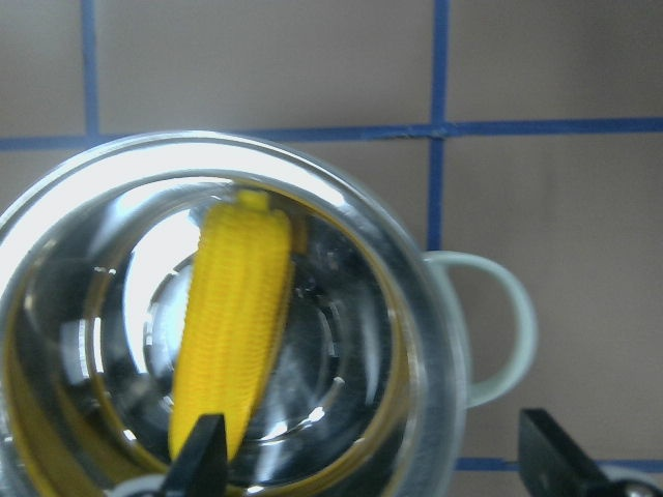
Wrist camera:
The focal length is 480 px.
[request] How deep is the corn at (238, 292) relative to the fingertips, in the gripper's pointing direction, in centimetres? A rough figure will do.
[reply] 9 centimetres.
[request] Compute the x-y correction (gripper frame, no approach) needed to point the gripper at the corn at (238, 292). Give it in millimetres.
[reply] Left by 63 millimetres and up by 26 millimetres.
